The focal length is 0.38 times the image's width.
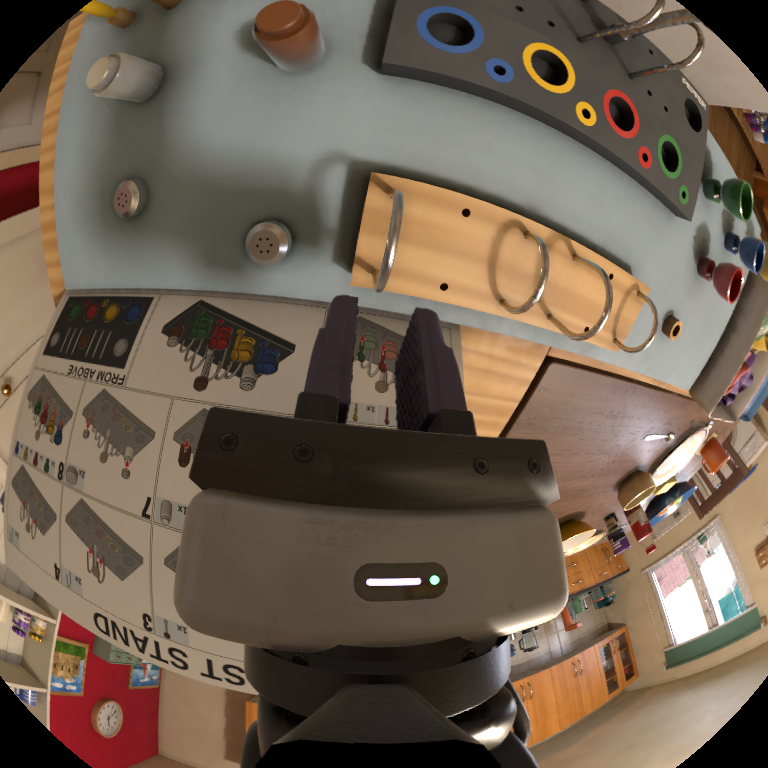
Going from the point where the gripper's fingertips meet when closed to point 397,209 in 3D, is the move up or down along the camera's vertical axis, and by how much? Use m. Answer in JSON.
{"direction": "up", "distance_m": 0.054}

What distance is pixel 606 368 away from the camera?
0.283 metres

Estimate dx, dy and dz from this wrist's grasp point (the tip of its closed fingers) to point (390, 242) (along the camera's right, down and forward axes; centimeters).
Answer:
(0.5, -3.9, -1.4)

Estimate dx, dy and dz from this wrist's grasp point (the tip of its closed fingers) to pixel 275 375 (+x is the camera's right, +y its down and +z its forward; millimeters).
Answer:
(-71, 17, 58)

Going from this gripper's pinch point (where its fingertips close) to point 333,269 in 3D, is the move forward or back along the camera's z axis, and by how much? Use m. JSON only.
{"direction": "forward", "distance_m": 0.067}

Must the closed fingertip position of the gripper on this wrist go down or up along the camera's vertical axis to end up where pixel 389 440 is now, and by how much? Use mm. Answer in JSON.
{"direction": "down", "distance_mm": 36}

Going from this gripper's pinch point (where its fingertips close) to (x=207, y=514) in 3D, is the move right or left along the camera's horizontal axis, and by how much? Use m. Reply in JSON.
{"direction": "left", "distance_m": 0.033}

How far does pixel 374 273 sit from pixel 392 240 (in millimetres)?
54

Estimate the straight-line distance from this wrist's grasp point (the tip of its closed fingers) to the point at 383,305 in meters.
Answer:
0.095

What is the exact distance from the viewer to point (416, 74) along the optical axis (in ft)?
0.336

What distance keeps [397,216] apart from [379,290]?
3.9 centimetres

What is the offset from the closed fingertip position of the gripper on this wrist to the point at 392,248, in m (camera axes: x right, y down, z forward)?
(0.006, -0.036, -0.013)

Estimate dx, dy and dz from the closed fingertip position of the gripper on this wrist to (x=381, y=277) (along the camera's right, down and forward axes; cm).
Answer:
(0.1, -2.7, -0.1)

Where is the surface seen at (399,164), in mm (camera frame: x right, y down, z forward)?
(10, -143, 152)

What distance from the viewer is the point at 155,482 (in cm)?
14.2

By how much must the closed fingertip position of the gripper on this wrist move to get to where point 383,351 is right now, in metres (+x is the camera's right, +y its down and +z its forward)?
(0.002, -0.001, 0.082)

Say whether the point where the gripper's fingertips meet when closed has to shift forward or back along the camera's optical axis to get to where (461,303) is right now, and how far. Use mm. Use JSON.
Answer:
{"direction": "forward", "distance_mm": 61}

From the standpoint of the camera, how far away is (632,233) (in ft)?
0.562

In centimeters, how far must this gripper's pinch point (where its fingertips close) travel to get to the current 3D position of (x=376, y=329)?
9.0
